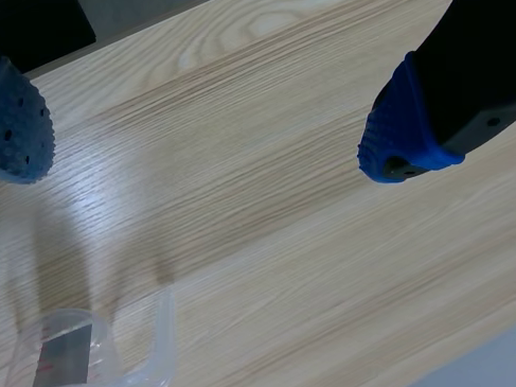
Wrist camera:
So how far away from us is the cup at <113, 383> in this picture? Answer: 28.2 centimetres
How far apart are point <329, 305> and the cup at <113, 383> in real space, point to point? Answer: 24.6 centimetres
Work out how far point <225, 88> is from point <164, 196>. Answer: 9.4 centimetres
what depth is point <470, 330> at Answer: 59.7 centimetres
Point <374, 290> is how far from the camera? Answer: 47.1 centimetres
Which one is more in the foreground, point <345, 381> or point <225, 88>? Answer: point <225, 88>
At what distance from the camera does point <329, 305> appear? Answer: 45.6 centimetres
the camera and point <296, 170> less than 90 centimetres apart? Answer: yes
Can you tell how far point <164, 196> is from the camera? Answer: 31.5 centimetres
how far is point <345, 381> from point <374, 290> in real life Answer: 15.8 centimetres
